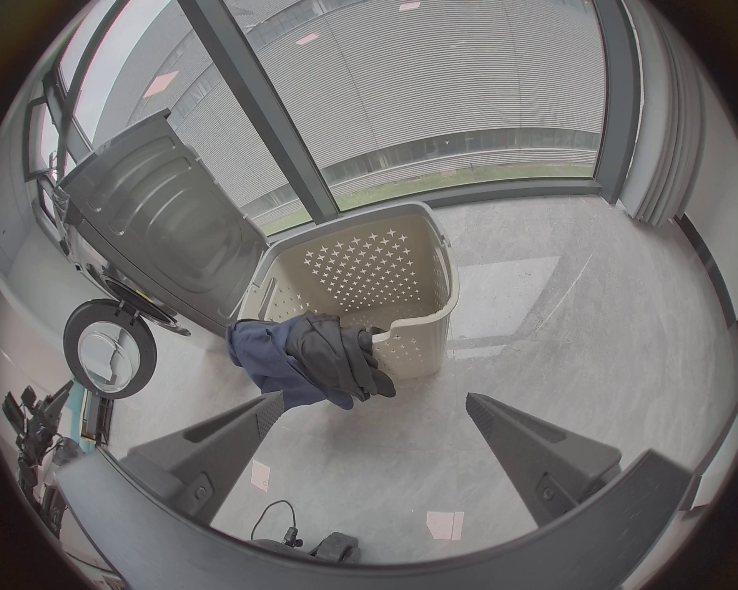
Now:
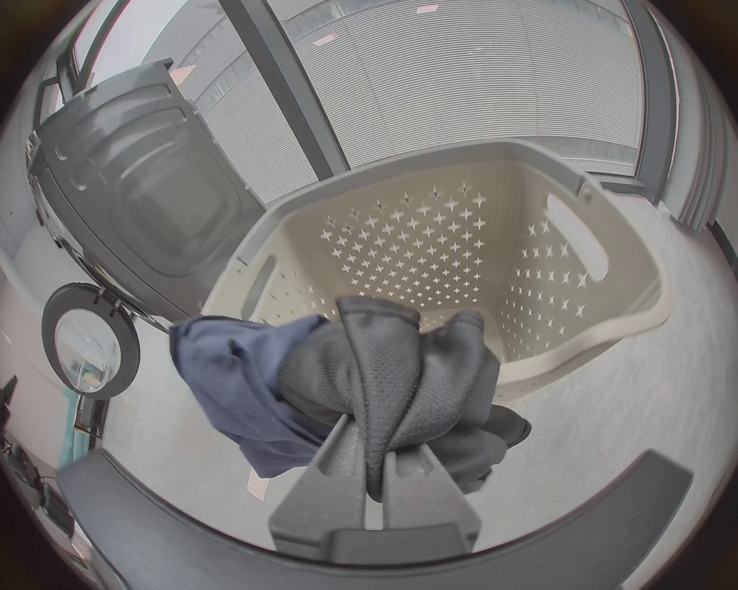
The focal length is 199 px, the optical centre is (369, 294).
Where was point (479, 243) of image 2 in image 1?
[409, 262]
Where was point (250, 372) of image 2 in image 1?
[275, 342]
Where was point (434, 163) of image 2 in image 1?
[369, 219]
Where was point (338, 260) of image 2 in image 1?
[316, 276]
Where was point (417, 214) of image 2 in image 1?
[364, 248]
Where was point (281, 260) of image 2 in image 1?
[278, 280]
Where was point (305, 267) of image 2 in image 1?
[295, 283]
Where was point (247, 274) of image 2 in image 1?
[260, 292]
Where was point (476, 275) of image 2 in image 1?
[414, 282]
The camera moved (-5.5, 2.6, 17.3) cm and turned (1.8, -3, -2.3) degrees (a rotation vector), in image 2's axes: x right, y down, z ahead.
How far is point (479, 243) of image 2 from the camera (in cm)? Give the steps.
Match in image 1: (409, 262)
Lens distortion: too large to triangulate
Depth by eye ≈ 29.4 cm
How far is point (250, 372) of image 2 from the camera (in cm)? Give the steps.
Match in image 1: (275, 342)
Lens distortion: too large to triangulate
Depth by eye ≈ 10.4 cm
